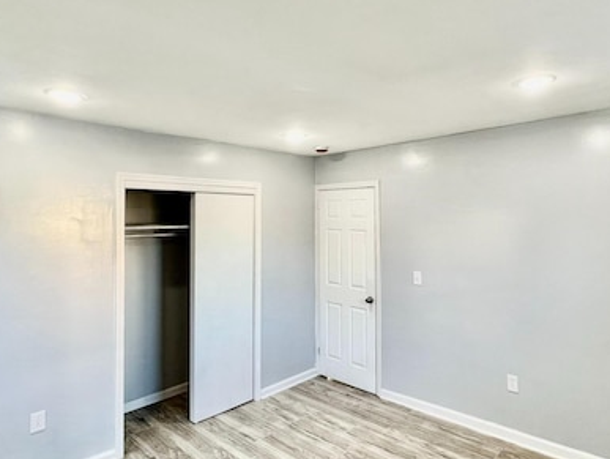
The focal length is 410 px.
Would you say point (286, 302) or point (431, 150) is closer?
point (431, 150)

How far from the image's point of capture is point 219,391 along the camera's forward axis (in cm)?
373

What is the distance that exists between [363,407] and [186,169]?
2.59 metres

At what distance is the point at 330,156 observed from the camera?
4224 mm

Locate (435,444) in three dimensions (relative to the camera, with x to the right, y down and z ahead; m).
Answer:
(0.99, 1.58, 3.06)

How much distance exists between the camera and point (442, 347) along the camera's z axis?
3.43m

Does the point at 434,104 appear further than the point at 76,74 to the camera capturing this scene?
Yes

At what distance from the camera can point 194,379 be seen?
11.7 feet

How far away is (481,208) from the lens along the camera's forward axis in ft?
10.3

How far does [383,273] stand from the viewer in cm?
384

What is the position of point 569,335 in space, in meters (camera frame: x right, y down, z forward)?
(1.82, 0.72, 2.72)

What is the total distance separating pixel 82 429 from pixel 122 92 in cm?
226

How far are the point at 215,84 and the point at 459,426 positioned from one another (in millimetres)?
3137

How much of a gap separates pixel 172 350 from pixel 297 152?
2330 mm

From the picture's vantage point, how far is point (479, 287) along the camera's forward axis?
3170 millimetres

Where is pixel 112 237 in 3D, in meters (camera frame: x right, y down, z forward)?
(-1.36, 0.04, 3.02)

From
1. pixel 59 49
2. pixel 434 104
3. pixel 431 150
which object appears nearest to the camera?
pixel 59 49

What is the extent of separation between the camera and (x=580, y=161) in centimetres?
262

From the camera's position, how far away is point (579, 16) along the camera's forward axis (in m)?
1.32

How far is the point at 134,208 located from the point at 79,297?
1200 mm

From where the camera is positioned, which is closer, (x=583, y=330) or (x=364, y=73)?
(x=364, y=73)

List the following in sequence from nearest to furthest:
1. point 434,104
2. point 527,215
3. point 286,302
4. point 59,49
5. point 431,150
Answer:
1. point 59,49
2. point 434,104
3. point 527,215
4. point 431,150
5. point 286,302

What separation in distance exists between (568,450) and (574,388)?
43cm
